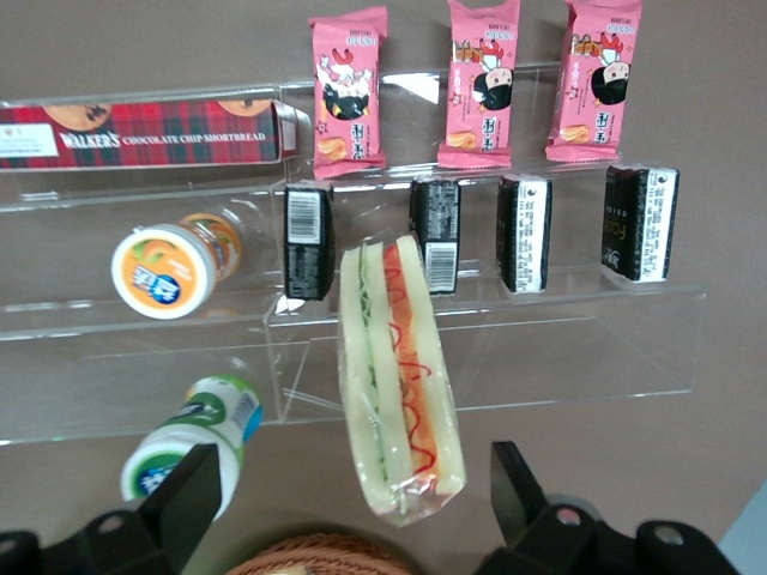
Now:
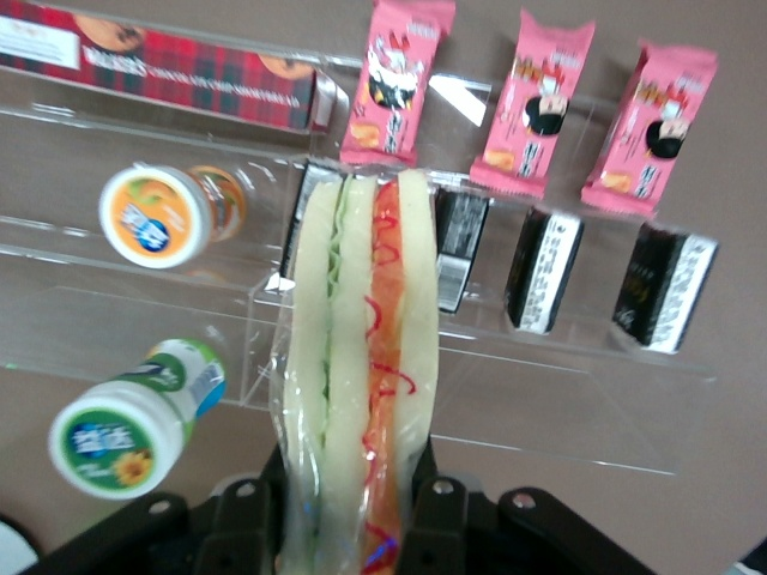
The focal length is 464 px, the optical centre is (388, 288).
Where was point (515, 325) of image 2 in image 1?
[512, 290]
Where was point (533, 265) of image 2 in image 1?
[514, 231]
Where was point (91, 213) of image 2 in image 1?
[100, 283]
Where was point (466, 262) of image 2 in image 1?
[453, 244]
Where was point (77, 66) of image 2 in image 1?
[56, 153]
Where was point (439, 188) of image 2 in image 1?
[412, 181]
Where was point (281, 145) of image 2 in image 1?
[257, 176]
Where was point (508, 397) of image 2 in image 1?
[526, 358]
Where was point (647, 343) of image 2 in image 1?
[637, 276]
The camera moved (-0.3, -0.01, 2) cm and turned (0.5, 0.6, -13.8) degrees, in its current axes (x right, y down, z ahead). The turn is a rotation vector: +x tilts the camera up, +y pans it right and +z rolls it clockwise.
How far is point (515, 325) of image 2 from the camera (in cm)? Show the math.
Match in image 1: (512, 290)
Lens distortion: small
Without the rotation = (512, 290) rotated by (-0.5, -0.6, 13.8) degrees = (502, 323)
Disparity in x = 502 - 515 = -13 px
Pixels from centre = 502 - 388 = 114 px
Depth = (focal length * move right - pixels from centre * move ahead) / disparity = (464 * (-0.3) - 114 * 2) / (-13) = (-139.2 - 228) / (-13) = -367.2 / (-13) = 28.2 cm
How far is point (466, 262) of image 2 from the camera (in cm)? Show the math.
Match in image 1: (453, 244)
Lens distortion: small
Without the rotation = (453, 244) rotated by (-0.5, -0.6, 13.8) degrees = (456, 264)
Disparity in x = 456 - 466 = -10 px
Pixels from centre = 456 - 388 = 68 px
Depth = (focal length * move right - pixels from centre * move ahead) / disparity = (464 * (-0.3) - 68 * 2) / (-10) = (-139.2 - 136) / (-10) = -275.2 / (-10) = 27.5 cm
